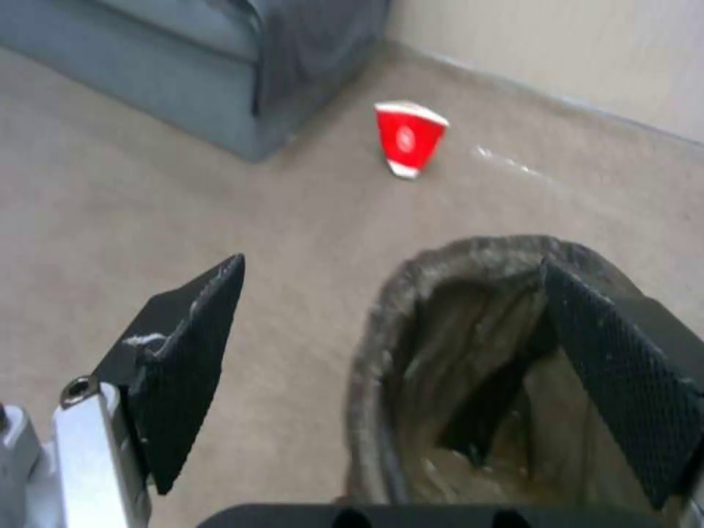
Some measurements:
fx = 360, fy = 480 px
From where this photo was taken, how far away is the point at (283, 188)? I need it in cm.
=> 72 centimeters
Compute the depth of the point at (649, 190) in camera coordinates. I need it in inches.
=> 36 inches
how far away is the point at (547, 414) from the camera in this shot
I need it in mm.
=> 336 millimeters
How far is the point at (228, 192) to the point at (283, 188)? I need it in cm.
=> 10 centimeters
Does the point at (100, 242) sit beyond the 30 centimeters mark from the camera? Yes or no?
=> yes
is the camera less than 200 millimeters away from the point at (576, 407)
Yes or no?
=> no
